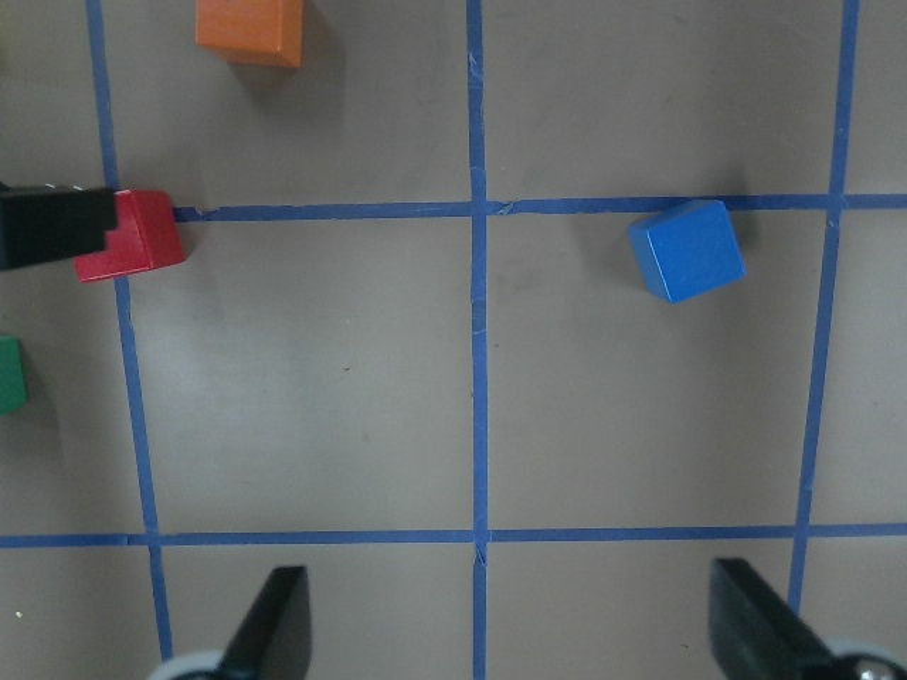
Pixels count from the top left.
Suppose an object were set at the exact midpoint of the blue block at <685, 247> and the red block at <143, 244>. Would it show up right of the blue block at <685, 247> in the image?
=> No
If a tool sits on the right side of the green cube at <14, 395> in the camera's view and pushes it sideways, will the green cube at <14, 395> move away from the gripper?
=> Yes
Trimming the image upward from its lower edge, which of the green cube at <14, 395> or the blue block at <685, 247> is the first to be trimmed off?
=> The green cube
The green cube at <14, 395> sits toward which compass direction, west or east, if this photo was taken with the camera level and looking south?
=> East
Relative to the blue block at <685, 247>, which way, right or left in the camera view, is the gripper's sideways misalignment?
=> Left
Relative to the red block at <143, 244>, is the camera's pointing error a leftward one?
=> No
